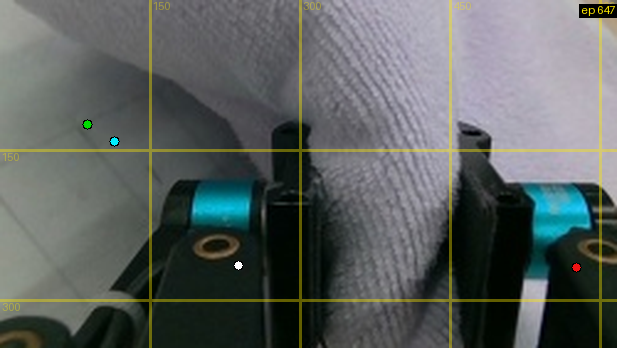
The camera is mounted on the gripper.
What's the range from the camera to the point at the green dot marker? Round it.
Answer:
About 11 cm.
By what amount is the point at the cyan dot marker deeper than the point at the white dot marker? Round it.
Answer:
About 5 cm.
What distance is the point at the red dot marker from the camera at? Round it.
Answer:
About 6 cm.
